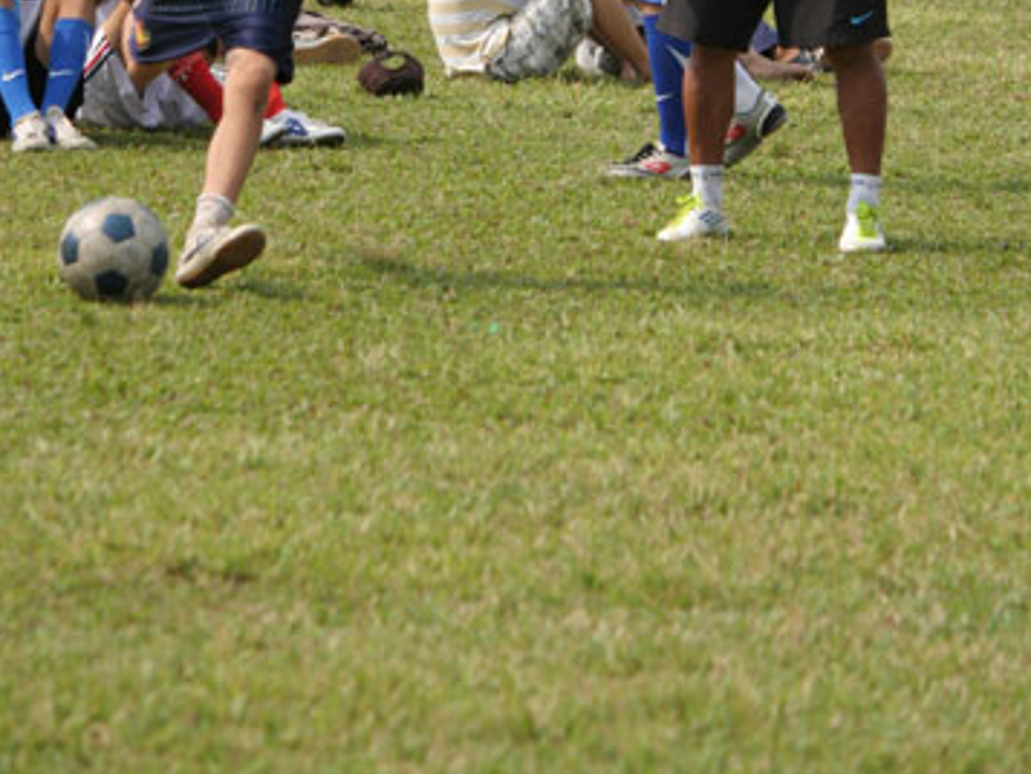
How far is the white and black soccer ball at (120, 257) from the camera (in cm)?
1190.6
